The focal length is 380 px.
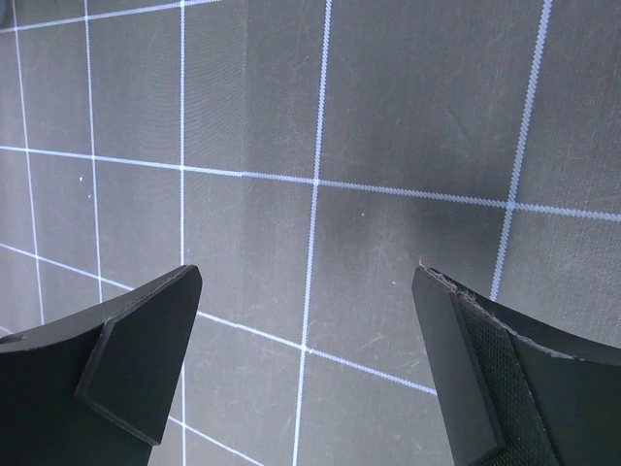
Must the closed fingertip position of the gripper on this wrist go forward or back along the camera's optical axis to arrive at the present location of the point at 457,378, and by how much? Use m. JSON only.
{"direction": "back", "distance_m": 0.042}

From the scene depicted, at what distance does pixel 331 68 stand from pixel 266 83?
1.72 inches

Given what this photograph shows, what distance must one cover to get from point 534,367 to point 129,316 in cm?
9.0

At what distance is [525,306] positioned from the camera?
18.3cm

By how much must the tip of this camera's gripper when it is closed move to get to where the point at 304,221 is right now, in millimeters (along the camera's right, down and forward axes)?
(-2, -25, 84)

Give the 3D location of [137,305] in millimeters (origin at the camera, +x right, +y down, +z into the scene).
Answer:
(-46, 19, 98)

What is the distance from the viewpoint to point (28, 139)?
362 mm

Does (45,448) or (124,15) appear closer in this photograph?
(45,448)

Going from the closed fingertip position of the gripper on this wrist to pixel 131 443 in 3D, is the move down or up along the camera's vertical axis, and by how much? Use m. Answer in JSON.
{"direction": "down", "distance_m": 0.036}

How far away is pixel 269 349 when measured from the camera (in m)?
0.26

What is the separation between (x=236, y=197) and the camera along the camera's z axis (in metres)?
0.26

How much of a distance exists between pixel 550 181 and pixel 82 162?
348 millimetres

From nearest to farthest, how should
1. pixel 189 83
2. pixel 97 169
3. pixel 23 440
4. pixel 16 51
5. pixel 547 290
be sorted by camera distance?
pixel 23 440 < pixel 547 290 < pixel 189 83 < pixel 97 169 < pixel 16 51

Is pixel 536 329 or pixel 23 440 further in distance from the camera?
pixel 536 329

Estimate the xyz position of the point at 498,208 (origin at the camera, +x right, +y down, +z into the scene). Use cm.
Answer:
(8.9, -1.2, 18.1)

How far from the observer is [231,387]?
0.940ft

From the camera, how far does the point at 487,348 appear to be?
9.0 centimetres

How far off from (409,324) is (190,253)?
6.53 inches

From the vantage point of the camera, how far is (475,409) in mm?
95

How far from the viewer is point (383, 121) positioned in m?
0.20

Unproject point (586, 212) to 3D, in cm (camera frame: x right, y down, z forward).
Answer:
(12.1, -0.9, 16.5)

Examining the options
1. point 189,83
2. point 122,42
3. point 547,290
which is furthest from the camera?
point 122,42

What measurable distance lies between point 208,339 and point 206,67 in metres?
0.20

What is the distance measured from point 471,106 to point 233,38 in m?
0.15

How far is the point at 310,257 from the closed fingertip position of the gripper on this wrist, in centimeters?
8.6

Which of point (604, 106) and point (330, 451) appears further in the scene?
point (330, 451)

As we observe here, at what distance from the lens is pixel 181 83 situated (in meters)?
0.26
